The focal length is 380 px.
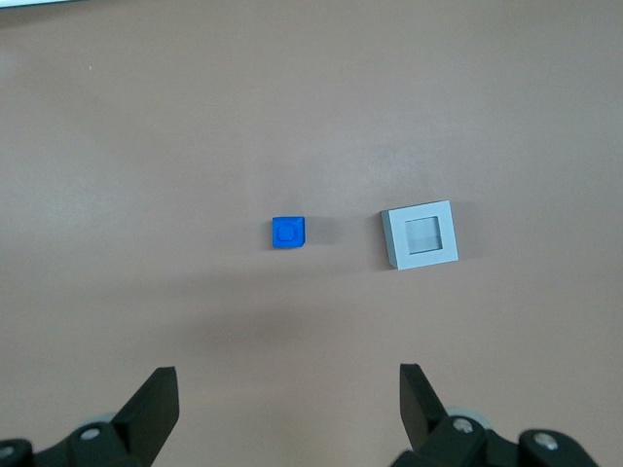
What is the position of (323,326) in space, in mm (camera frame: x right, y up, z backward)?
(13, -159, -647)

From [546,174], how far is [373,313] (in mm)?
371

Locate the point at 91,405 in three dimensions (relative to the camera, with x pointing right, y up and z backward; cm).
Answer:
(-40.5, -30.8, -66.8)

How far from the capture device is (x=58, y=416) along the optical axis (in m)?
0.67

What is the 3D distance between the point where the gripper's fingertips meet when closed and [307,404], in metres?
0.56

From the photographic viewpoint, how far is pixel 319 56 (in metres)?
0.62

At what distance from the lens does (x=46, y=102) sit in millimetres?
633

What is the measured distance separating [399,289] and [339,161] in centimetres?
24.0

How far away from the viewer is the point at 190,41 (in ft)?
2.03

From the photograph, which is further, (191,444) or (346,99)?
(191,444)

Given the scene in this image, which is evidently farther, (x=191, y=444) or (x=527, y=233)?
(x=191, y=444)

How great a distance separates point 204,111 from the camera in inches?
24.70

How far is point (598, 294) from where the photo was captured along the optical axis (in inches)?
24.81

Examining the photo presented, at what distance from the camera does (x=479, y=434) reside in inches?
3.62

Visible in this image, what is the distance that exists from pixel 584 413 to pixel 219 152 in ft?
2.53

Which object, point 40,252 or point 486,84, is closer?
point 486,84

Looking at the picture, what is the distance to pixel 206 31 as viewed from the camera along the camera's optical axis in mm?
618

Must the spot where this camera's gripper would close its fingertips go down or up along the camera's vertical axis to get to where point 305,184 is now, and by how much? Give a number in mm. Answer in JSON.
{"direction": "up", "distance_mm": 137}

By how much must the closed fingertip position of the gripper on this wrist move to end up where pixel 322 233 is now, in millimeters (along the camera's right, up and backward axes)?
(21, 54, -482)

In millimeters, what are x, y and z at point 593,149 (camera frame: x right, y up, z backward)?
(459, 141, -614)

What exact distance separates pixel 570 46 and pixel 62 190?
884mm

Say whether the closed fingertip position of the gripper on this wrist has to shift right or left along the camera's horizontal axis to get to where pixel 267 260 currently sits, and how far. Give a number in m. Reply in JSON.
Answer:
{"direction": "left", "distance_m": 0.073}

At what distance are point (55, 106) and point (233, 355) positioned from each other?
0.52 m

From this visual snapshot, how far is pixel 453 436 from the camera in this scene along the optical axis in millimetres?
93

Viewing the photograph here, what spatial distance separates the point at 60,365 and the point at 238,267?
371 mm
